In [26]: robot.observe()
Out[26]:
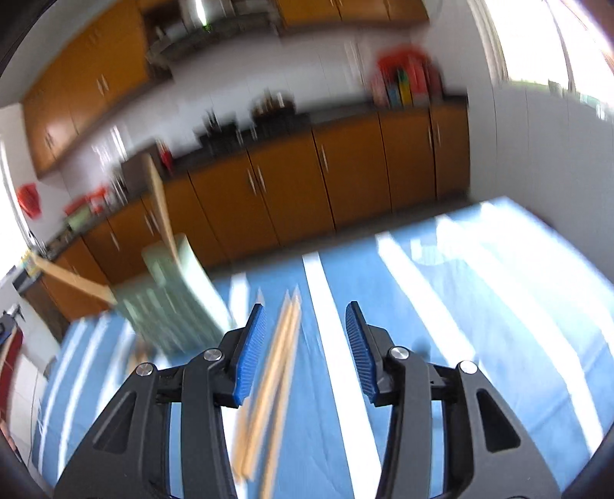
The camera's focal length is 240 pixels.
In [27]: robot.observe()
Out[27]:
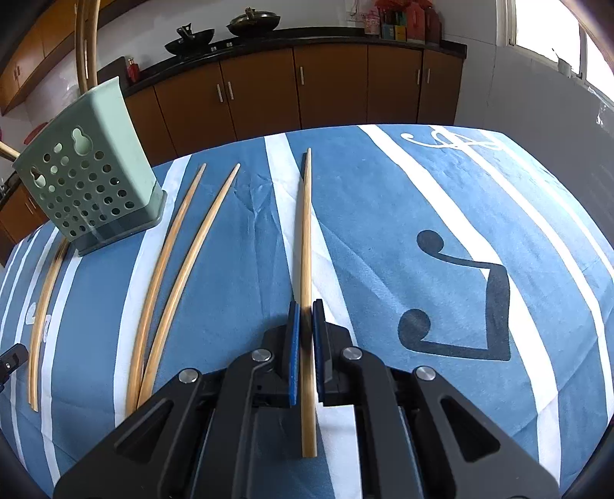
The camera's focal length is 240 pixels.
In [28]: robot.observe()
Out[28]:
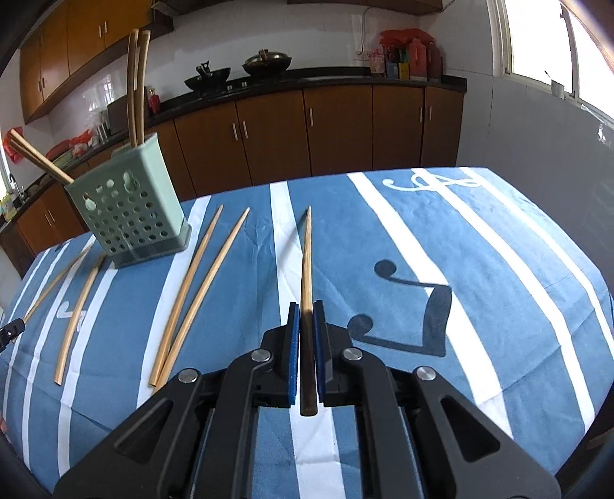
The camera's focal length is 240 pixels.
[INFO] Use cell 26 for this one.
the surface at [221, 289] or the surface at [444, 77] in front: The surface at [221, 289].
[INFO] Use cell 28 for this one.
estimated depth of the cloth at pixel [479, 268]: 20 centimetres.
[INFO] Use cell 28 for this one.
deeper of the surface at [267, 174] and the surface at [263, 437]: The surface at [267, 174].
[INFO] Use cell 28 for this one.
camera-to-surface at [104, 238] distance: 22 centimetres.
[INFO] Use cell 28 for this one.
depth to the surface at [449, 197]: 31 centimetres.
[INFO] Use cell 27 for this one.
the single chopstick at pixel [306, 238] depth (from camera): 16 centimetres.
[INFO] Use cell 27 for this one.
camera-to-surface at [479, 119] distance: 107 centimetres.
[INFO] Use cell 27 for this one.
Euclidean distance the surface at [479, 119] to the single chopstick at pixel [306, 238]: 169 centimetres.
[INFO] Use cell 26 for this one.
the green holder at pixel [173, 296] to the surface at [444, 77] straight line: 206 centimetres.
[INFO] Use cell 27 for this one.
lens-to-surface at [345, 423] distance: 9 centimetres.
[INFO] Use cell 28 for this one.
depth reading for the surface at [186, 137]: 113 centimetres.
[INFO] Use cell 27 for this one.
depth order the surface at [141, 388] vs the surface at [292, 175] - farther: The surface at [292, 175].
